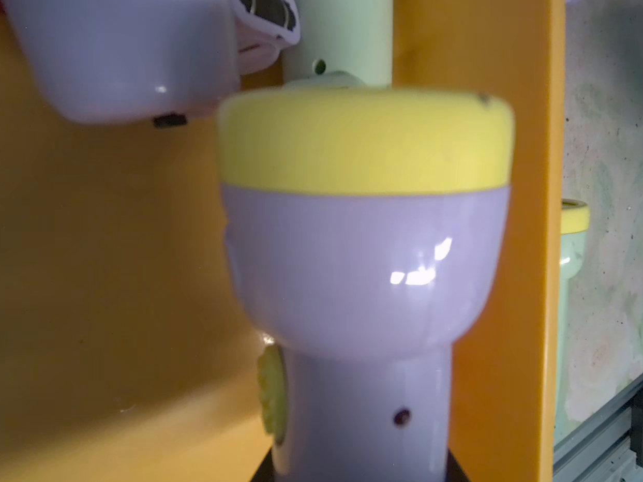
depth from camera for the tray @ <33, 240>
10.6 cm
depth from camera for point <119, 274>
11.5 cm
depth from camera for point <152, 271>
11.9 cm
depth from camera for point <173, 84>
6.3 cm
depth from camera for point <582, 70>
20.1 cm
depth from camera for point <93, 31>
5.8 cm
